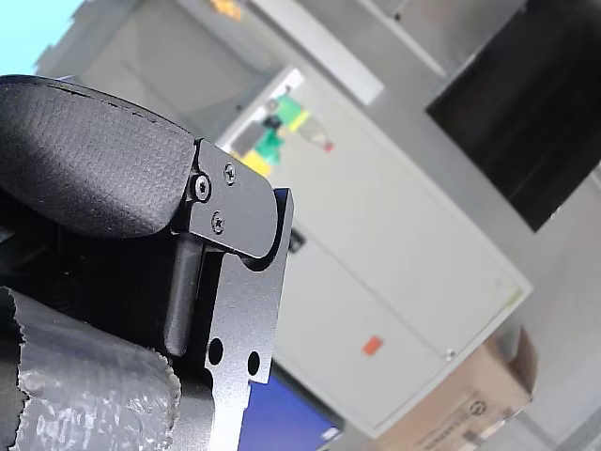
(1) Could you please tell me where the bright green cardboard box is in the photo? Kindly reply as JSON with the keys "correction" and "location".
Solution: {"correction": "The cardboard box is brown, not bright green.", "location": "bottom right of the photo"}
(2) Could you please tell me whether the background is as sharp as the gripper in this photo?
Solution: No, the gripper is fairly sharp while the background is somewhat blurry.
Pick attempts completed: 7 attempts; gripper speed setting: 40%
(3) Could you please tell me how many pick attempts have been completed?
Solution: So far, 7 attempts have been completed.
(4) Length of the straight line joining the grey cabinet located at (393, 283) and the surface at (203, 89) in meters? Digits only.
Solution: 0.7
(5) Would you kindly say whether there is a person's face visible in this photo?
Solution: No, there isn't.
